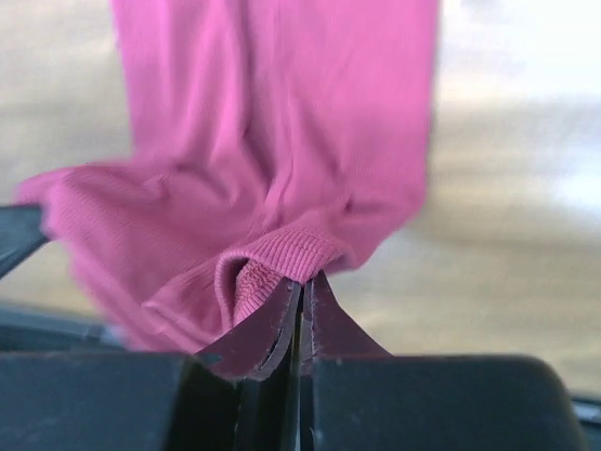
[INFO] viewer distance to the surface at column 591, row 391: 8.1 inches
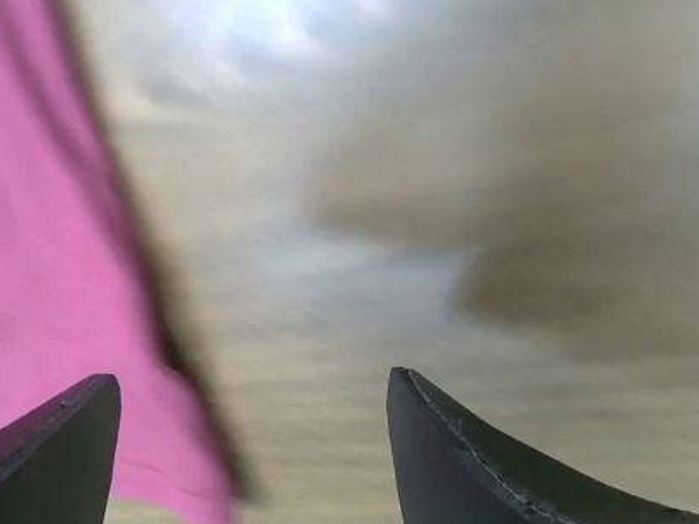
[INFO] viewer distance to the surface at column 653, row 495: 6.7 inches
